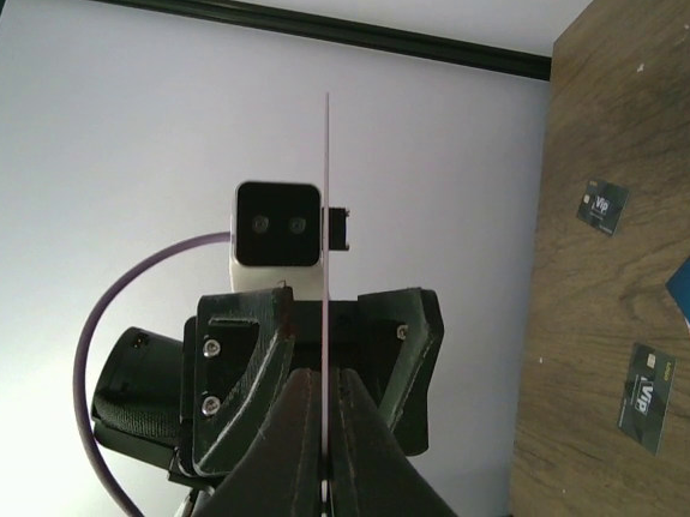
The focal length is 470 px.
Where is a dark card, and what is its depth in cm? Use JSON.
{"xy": [651, 367], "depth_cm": 41.9}
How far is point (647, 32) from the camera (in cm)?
51.1
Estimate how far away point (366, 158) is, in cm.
77.9
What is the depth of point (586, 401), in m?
0.502
